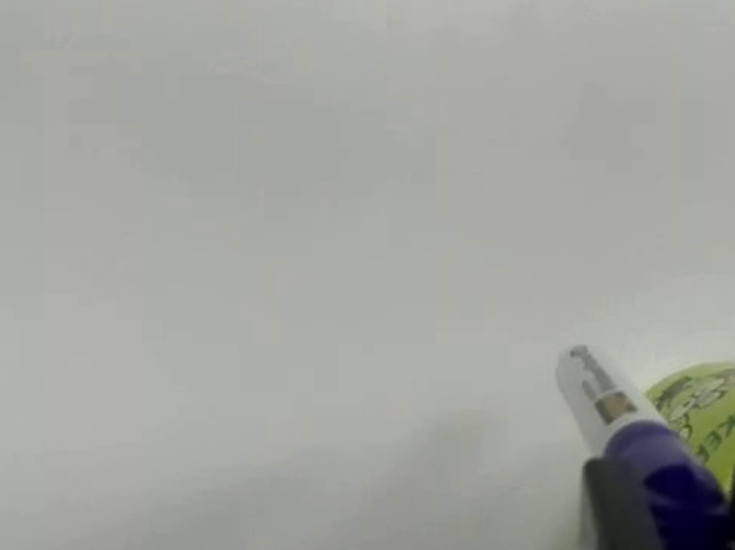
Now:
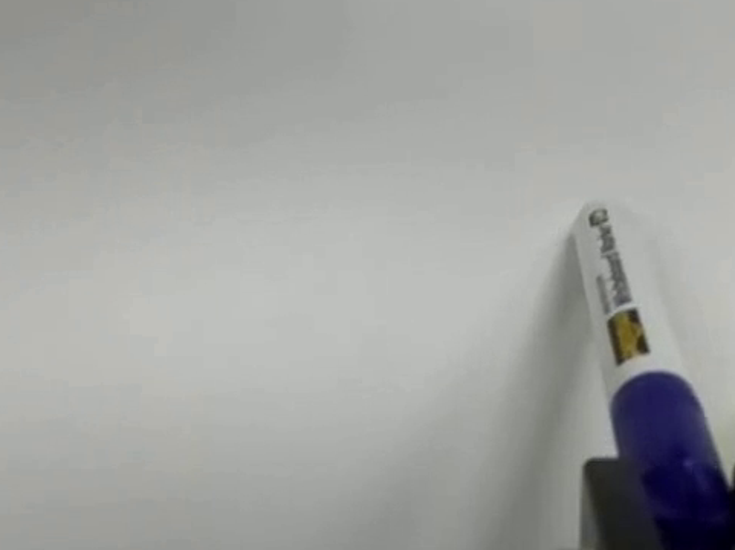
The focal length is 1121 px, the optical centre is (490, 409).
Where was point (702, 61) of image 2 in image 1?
[657, 124]
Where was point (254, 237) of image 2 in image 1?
[276, 230]
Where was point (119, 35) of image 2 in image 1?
[201, 63]
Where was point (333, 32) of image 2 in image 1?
[362, 74]
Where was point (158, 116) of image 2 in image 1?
[220, 130]
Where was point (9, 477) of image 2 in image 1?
[89, 376]
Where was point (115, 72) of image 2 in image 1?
[194, 92]
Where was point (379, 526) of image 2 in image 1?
[330, 446]
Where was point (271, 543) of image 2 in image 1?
[254, 445]
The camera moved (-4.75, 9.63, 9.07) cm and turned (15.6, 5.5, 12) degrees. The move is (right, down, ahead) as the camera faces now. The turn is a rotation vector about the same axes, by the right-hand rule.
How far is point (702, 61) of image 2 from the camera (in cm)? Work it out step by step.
Match in image 1: (657, 124)
Lens distortion: small
With the camera's turn undone = (657, 124) rotated by (-15.6, -5.5, -12) degrees = (516, 418)
Parallax in y = 418 − 61 = 357 px
Pixels from centre = 418 − 409 = 9 px
Depth = (focal length × move down − pixels from centre × move ahead) ÷ parallax = (1121 × 9.63 − 9 × 9.07) ÷ 357 = (10795.23 − 81.63) ÷ 357 = 10713.6 ÷ 357 = 30.0 cm
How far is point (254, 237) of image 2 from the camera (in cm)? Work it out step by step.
Match in image 1: (276, 230)
Lens distortion: small
With the camera's turn undone = (276, 230) rotated by (-15.6, -5.5, -12) degrees = (161, 596)
Parallax in y = 596 − 237 = 359 px
Pixels from centre = 596 − 409 = 187 px
Depth = (focal length × move down − pixels from centre × move ahead) ÷ parallax = (1121 × 9.63 − 187 × 9.07) ÷ 359 = (10795.23 − 1696.09) ÷ 359 = 9099.14 ÷ 359 = 25.3 cm
